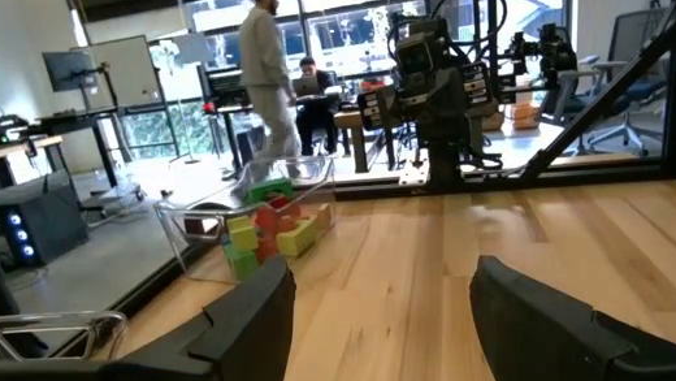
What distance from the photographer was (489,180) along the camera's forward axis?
73.3 centimetres

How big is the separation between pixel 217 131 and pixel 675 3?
425.6 centimetres

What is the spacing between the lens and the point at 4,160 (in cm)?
320.8

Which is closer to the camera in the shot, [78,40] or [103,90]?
[103,90]

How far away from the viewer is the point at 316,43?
4383mm

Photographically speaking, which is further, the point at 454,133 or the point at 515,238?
the point at 454,133

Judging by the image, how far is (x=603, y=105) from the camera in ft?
2.145

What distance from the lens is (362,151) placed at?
206.2cm

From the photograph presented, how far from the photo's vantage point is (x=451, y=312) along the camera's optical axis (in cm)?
41.3

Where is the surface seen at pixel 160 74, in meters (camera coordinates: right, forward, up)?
(-1.836, 4.401, 1.196)

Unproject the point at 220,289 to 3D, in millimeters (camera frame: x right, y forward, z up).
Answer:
(-149, 531, -126)

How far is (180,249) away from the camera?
2.096 ft

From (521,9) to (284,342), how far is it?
4844 millimetres

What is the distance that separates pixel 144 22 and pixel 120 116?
3.931ft

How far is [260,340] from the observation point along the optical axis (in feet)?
0.248

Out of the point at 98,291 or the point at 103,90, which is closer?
the point at 98,291

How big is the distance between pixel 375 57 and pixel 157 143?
8.064 feet
